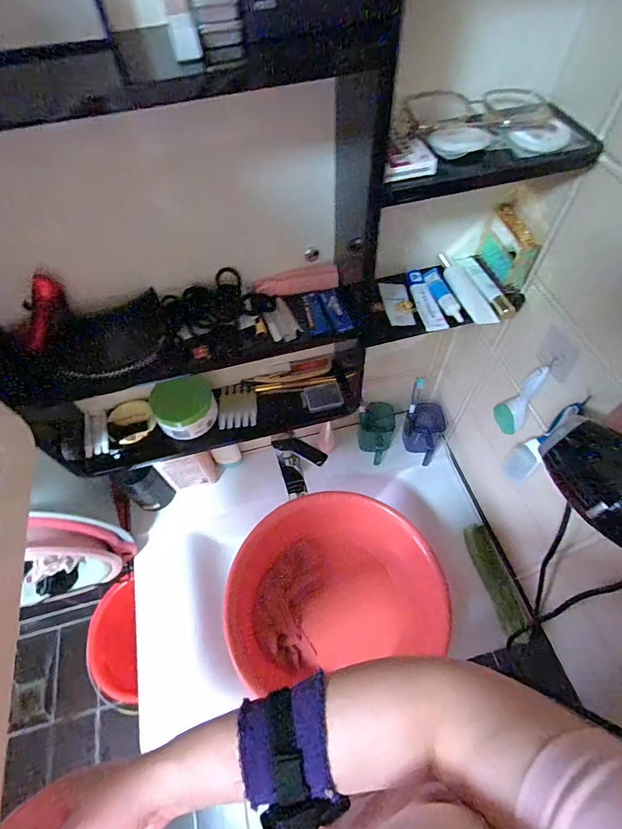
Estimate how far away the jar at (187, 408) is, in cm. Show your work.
Opposite edges: (149, 403), (217, 403)
Actual size parallel to the image plane ≈ 10.7 cm
Size in pixels = 217 - 149 = 68 px
Focal length ≈ 410 px
Depth = focal length * actual size / size in pixels = 410 * 10.7 / 68 = 64.5 cm
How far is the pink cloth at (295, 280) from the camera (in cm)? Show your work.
Opposite edges: (252, 287), (339, 275)
Actual size parallel to the image plane ≈ 11.5 cm
Size in pixels = sqrt((339 - 252)^2 + (287 - 275)^2) = 88 px
Depth = focal length * actual size / size in pixels = 410 * 11.5 / 88 = 53.6 cm
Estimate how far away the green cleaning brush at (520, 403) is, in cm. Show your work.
Opposite edges: (494, 419), (550, 369)
Actual size parallel to the image plane ≈ 11.1 cm
Size in pixels = sqrt((550 - 494)^2 + (419 - 369)^2) = 75 px
Depth = focal length * actual size / size in pixels = 410 * 11.1 / 75 = 60.7 cm
